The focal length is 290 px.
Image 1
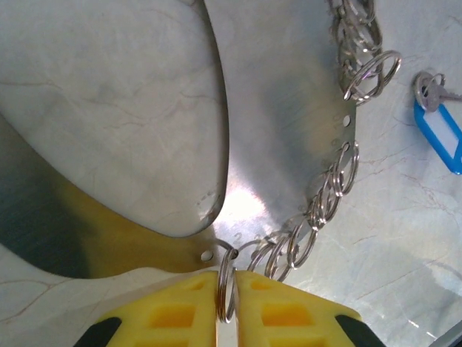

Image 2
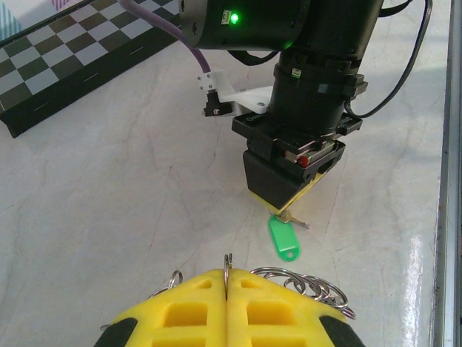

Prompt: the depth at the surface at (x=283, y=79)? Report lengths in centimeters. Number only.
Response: 20.6

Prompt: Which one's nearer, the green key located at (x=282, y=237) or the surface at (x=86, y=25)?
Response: green key located at (x=282, y=237)

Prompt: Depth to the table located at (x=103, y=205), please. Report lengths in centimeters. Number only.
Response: 32.7

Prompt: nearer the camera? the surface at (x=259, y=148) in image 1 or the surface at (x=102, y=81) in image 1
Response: surface at (x=102, y=81) in image 1

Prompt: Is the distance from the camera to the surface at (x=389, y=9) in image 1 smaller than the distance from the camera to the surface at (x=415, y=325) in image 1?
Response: yes

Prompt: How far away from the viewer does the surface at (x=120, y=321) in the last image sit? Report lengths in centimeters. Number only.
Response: 6.3

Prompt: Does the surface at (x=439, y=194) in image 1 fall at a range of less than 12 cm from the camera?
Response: no

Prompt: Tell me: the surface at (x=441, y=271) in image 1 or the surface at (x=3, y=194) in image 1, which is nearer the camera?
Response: surface at (x=3, y=194) in image 1

